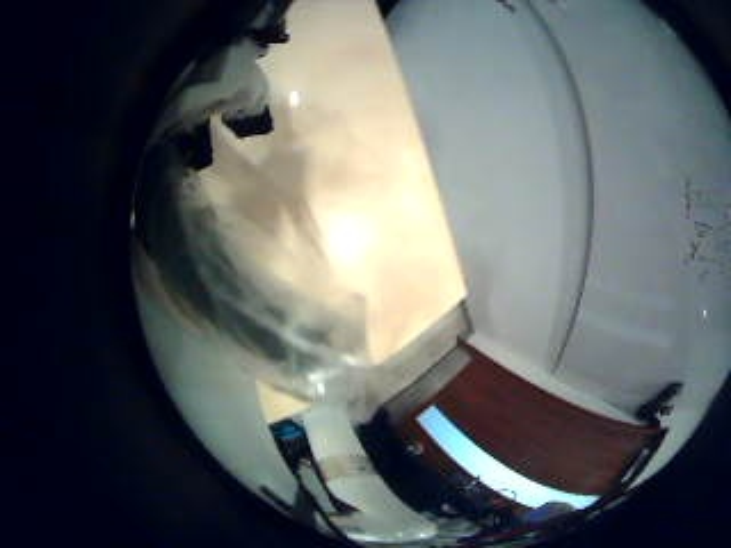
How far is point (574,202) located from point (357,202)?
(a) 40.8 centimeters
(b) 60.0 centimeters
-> (b)
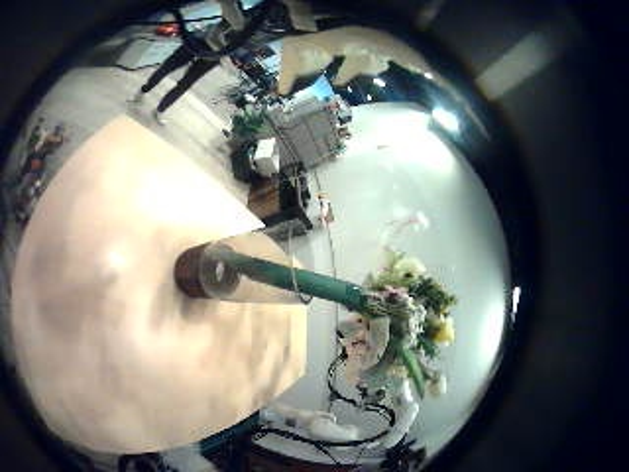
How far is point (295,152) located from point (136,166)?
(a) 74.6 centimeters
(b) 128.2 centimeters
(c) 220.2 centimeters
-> (c)
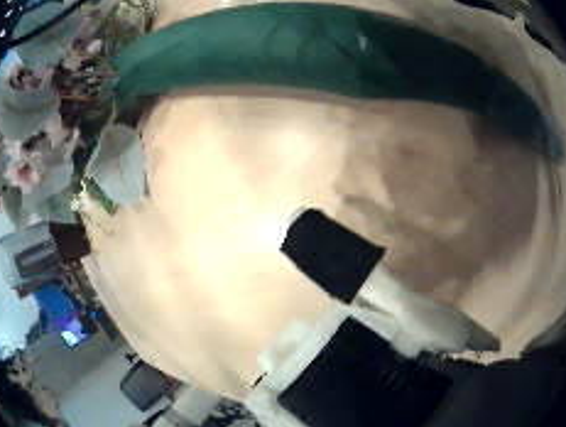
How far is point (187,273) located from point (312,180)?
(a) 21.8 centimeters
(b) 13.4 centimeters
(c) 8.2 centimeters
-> (b)
